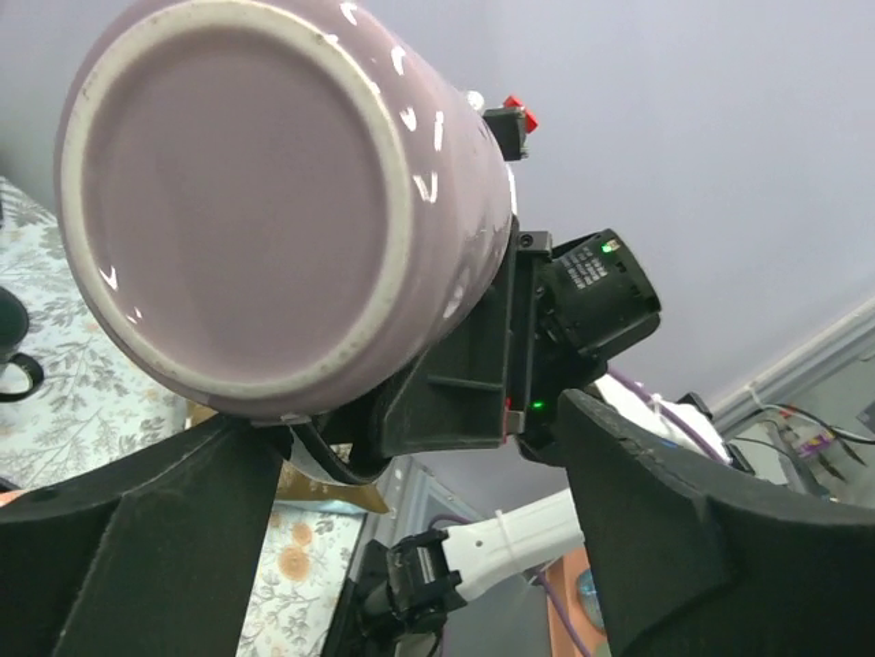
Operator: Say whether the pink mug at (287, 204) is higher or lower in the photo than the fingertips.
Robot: higher
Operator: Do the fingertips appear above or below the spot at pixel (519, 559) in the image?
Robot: above
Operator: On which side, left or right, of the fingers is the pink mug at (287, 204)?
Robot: left
